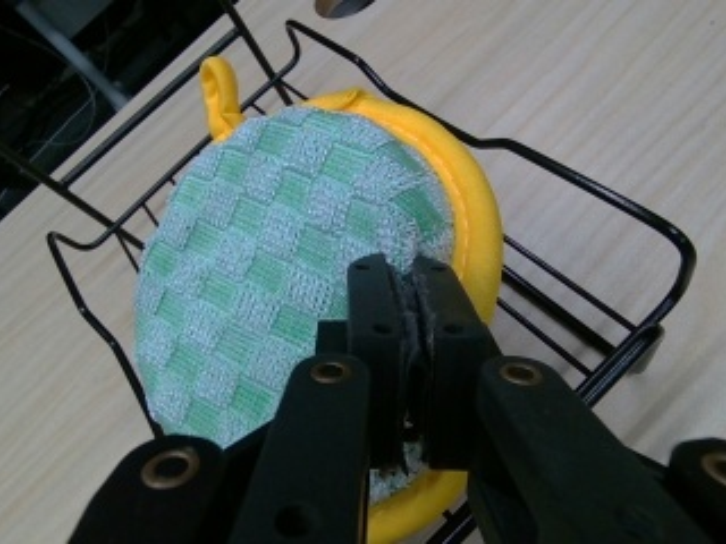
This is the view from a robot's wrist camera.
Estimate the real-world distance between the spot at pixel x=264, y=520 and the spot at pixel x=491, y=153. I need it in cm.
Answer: 19.7 cm.
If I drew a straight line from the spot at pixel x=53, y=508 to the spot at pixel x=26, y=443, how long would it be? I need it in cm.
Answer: 4.2 cm.
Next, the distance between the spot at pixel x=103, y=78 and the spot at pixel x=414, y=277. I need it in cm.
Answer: 163.7 cm.
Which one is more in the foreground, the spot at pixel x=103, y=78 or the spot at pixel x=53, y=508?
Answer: The spot at pixel x=53, y=508.
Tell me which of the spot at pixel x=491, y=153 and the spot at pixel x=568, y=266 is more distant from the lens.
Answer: The spot at pixel x=491, y=153.
